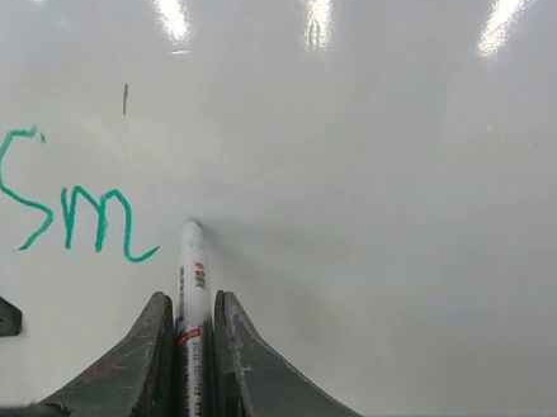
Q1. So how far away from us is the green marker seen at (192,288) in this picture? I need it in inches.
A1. 5.9 in

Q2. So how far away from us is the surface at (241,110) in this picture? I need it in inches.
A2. 7.4 in

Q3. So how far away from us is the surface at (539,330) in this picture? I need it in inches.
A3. 7.5 in

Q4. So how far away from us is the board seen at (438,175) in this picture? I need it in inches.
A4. 7.1 in

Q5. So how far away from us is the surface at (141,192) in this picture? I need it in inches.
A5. 8.2 in

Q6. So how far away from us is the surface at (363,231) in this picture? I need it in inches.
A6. 7.6 in

